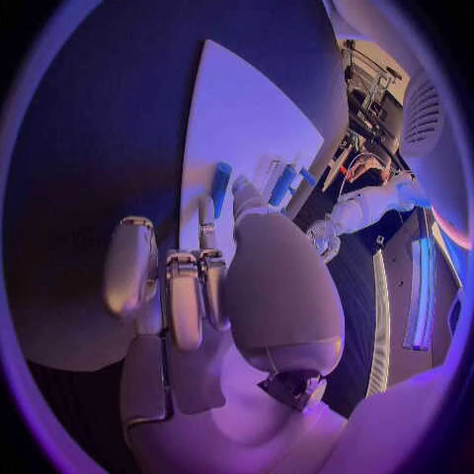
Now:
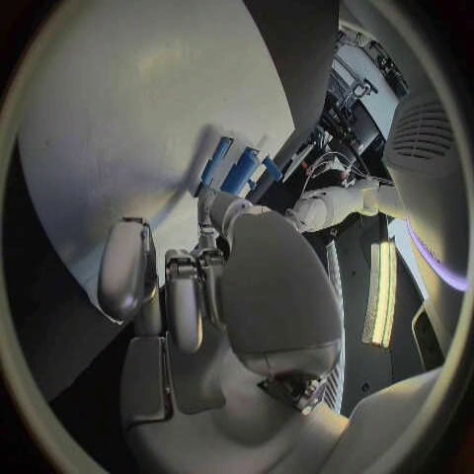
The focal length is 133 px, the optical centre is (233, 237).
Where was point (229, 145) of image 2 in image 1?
[275, 164]
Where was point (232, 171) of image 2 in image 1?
[277, 183]
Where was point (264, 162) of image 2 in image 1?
[301, 172]
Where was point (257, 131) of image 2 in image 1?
[292, 151]
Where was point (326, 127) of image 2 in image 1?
[356, 130]
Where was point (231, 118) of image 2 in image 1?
[275, 147]
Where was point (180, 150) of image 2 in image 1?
[248, 169]
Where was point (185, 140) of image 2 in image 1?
[251, 163]
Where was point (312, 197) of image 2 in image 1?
[348, 199]
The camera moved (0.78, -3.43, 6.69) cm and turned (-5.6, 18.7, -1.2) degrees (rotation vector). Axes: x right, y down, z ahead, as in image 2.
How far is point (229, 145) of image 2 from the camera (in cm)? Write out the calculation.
Match in image 1: (275, 164)
Lens distortion: too large to triangulate
Estimated depth ~ 10.6 cm
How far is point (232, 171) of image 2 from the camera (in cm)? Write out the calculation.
Match in image 1: (277, 183)
Lens distortion: too large to triangulate
Estimated depth ~ 13.3 cm
